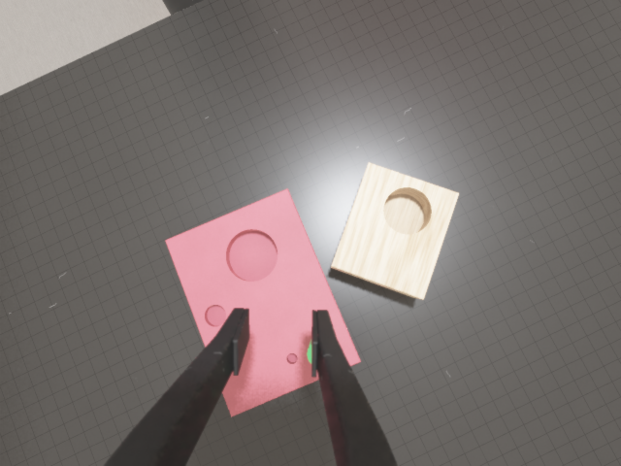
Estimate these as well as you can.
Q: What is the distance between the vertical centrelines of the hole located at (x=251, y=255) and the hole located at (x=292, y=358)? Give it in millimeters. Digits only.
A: 63
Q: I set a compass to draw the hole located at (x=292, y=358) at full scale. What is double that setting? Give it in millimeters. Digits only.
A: 6
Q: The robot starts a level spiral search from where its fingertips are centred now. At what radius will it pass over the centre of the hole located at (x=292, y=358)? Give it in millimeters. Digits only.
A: 26
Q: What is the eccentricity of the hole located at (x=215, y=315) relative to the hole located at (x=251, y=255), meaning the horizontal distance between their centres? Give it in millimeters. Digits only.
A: 40
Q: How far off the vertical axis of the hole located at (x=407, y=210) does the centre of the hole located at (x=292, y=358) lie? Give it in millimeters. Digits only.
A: 103
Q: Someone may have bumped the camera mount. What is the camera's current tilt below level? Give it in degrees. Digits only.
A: 83
